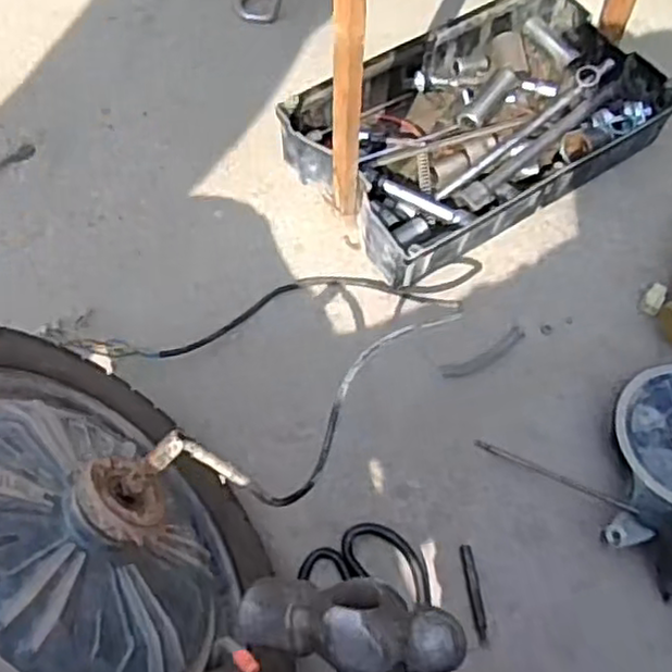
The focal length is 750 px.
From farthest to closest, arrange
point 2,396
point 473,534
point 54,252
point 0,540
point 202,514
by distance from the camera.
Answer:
point 54,252 → point 473,534 → point 202,514 → point 2,396 → point 0,540

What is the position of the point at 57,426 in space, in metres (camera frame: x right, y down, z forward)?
(-0.180, 0.057, 0.486)

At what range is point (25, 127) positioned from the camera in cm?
77.8

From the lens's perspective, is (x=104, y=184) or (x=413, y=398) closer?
(x=413, y=398)

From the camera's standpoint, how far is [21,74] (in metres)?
0.816

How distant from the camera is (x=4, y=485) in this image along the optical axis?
0.415 m

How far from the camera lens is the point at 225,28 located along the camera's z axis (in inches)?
33.45

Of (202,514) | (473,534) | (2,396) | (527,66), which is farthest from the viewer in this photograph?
(527,66)

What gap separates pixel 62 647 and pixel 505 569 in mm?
365

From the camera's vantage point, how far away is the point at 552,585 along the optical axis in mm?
622

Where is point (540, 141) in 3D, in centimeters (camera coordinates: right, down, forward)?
(20.8, -19.8, 75.3)

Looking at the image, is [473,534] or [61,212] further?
[61,212]

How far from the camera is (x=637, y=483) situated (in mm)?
629

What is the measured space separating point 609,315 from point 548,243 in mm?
92

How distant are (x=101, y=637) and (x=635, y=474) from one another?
42.9cm

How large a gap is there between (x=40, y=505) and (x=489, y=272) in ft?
1.541

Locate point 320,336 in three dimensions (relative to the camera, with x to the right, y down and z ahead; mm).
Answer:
(-15, -1, 713)

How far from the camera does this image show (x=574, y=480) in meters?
0.656

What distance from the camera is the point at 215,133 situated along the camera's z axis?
0.797 meters

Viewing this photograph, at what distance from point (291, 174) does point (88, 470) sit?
0.423m

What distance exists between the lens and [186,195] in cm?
76.6

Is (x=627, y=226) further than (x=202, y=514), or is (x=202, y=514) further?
(x=627, y=226)

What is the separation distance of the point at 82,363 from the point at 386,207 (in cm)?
33.0
